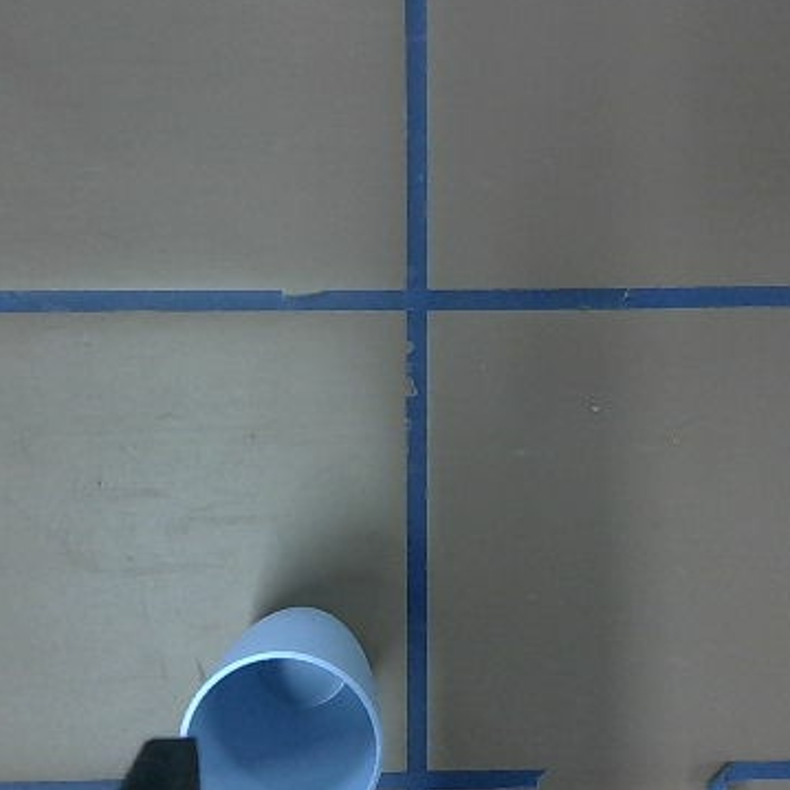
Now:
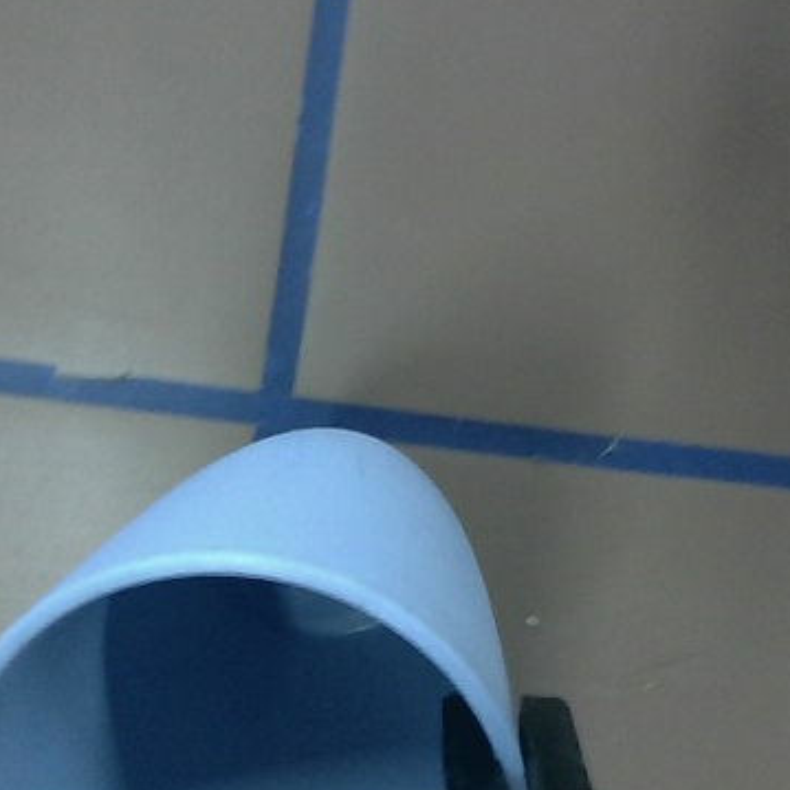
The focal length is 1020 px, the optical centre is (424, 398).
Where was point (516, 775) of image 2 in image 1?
on the gripper
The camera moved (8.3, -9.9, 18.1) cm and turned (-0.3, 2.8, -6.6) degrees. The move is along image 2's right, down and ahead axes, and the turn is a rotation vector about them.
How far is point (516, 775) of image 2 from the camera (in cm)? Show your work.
Match in image 1: it moves with the camera, so can't triangulate
Estimated depth: about 13.5 cm
